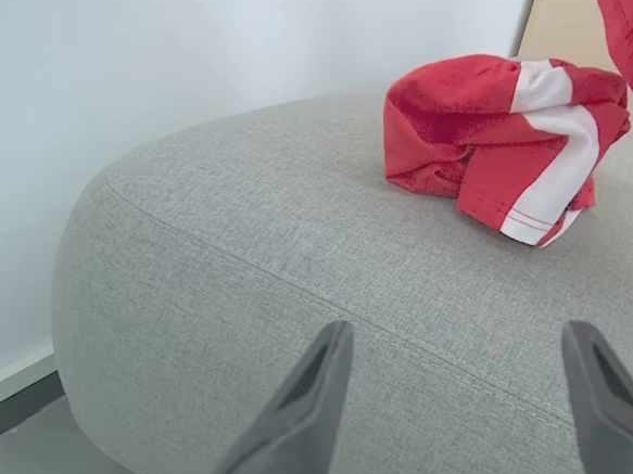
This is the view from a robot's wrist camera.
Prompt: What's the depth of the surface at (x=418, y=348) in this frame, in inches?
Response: 11.3 in, roughly.

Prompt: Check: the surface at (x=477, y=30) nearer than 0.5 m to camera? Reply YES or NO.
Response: NO

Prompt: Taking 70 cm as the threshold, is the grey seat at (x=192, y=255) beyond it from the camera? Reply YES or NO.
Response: NO

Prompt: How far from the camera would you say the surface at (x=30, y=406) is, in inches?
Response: I'd estimate 22.9 in.

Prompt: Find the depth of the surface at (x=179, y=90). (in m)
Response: Somewhere near 0.595 m.

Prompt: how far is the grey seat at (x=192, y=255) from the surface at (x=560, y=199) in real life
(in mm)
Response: 227 mm

